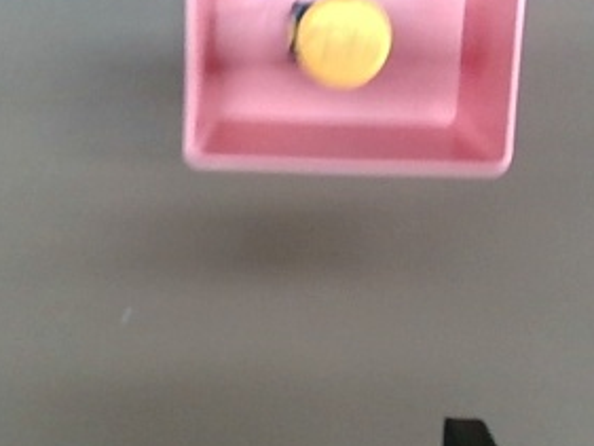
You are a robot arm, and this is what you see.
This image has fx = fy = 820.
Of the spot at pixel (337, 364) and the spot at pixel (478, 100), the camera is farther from the spot at pixel (337, 364).
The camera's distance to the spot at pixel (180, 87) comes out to 41.6 cm.
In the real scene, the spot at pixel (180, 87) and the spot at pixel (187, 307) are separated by 12.0 cm, point to point.
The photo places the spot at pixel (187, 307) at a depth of 45.1 cm.
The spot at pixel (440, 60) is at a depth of 41.8 cm.
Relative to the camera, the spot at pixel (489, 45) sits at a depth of 37.9 cm.
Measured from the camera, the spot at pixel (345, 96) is 42.2 cm away.
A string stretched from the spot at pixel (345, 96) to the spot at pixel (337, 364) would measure 15.0 cm.
